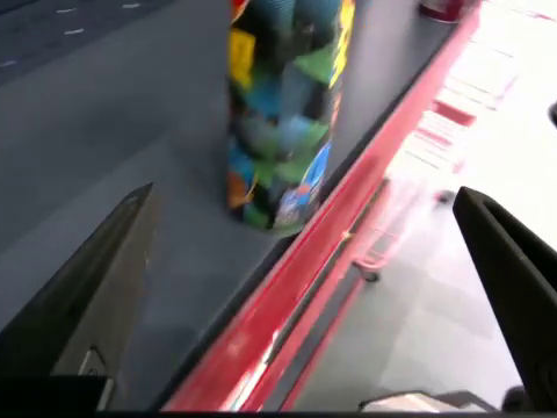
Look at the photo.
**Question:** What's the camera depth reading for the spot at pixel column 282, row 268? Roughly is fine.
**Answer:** Approximately 0.26 m

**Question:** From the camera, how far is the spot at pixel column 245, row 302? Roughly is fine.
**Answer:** Approximately 0.24 m

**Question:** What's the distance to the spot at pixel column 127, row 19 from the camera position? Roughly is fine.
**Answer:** Approximately 0.42 m

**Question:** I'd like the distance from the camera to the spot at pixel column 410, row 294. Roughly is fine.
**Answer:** Approximately 1.30 m

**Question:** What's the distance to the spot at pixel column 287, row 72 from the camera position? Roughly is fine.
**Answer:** Approximately 0.18 m

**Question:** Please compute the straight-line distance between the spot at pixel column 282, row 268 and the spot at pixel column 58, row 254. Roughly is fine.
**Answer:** Approximately 0.15 m

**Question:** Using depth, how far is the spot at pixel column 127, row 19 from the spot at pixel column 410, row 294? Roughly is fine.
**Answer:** Approximately 1.19 m

